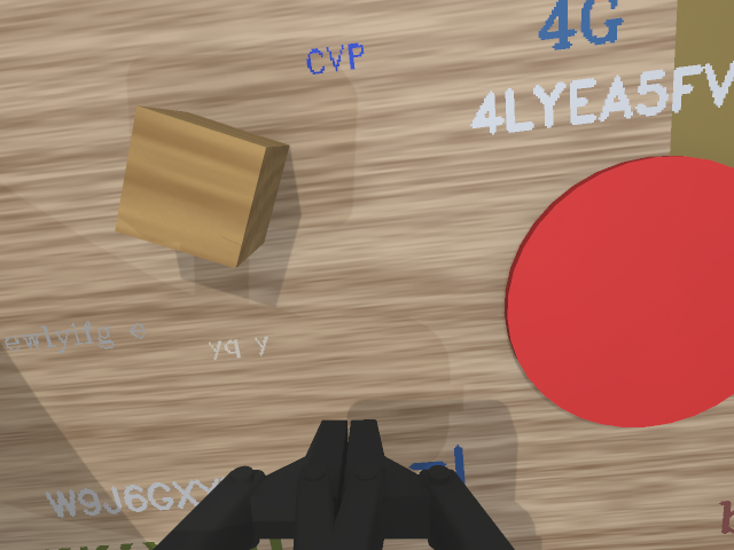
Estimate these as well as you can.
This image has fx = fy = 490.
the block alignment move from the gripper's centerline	left: 3.6 centimetres, then up: 6.5 centimetres
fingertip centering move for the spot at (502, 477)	right: 5.1 centimetres, then down: 3.9 centimetres
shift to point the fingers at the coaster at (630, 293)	right: 8.4 centimetres, then up: 3.1 centimetres
